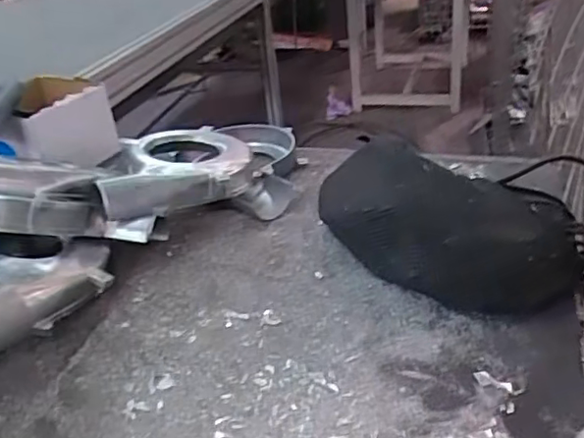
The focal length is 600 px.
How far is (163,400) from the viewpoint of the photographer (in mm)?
447

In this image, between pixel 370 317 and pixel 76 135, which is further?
pixel 76 135

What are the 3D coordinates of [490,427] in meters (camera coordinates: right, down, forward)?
(0.132, 0.138, 0.400)

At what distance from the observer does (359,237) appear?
1.799ft

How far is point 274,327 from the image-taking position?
1.651 ft

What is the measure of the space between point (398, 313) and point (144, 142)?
35.8cm

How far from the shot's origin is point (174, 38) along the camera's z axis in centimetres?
140.5

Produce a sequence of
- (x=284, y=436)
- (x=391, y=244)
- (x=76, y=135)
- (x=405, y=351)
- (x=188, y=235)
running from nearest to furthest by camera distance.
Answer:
(x=284, y=436) → (x=405, y=351) → (x=391, y=244) → (x=188, y=235) → (x=76, y=135)

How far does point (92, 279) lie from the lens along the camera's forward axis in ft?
1.721

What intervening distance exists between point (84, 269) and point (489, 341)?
34.6 cm

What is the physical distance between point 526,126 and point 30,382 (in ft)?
5.037

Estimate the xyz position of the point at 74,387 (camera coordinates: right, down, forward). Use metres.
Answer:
(-0.169, 0.131, 0.467)

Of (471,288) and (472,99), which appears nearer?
(471,288)

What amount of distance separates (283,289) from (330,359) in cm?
10.1

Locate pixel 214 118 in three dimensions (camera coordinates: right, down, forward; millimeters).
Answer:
(-372, -483, 2887)

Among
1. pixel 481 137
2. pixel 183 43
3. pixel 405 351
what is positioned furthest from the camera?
pixel 481 137

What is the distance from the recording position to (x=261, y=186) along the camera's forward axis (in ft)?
2.280

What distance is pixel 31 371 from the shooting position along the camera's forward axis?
0.485 meters

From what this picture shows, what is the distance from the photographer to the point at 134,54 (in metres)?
1.304

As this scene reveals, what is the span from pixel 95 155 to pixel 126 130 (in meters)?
1.746

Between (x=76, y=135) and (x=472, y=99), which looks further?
(x=472, y=99)

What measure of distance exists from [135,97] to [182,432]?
107.9 centimetres

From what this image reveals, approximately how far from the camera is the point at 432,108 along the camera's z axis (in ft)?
8.480
